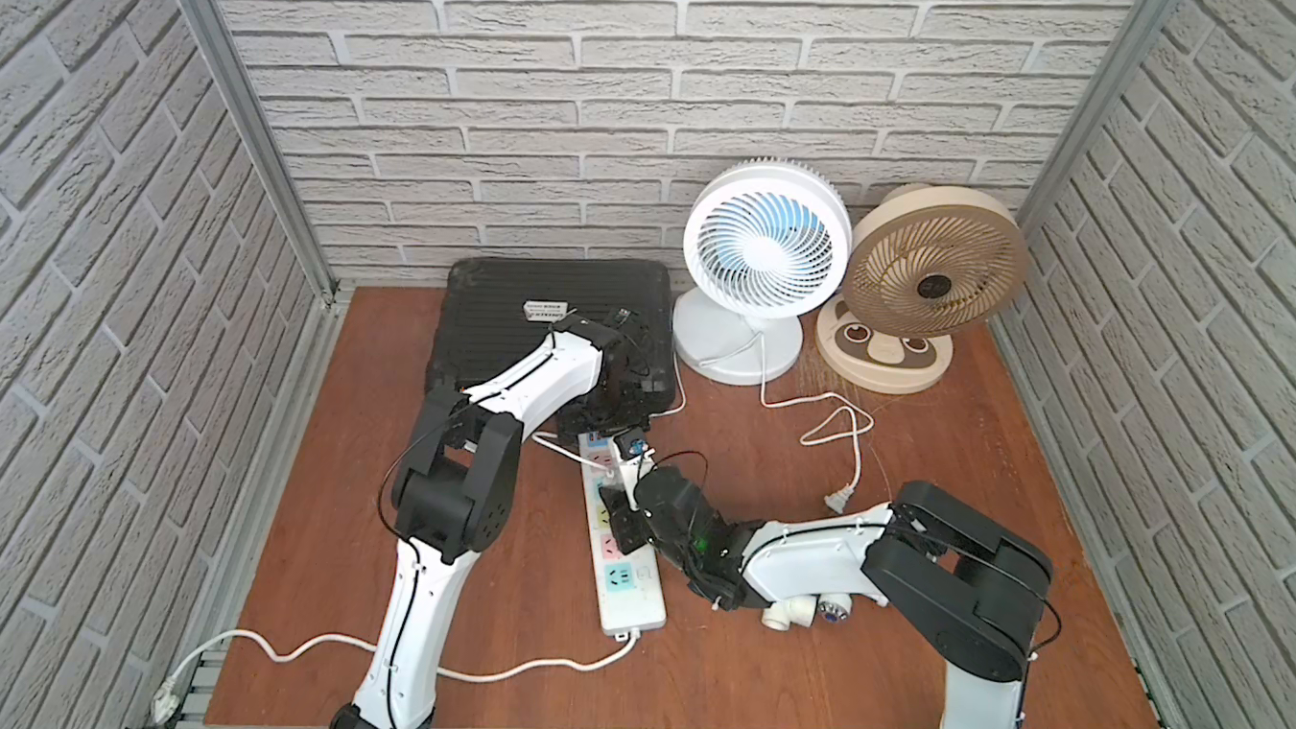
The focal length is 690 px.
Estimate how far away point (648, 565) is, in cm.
87.8
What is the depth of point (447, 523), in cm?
59.7
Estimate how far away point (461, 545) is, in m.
0.599
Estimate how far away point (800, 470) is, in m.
1.007
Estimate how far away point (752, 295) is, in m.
0.970
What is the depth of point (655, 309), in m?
1.097
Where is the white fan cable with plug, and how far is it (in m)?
(839, 504), 0.943 m
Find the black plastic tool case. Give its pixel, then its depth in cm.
(491, 309), 108.8 cm
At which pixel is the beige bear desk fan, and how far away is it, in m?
(929, 266), 0.920 m
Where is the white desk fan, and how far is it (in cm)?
(764, 257), 93.8 cm
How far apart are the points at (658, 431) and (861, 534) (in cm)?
51.4
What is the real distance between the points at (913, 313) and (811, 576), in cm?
51.5
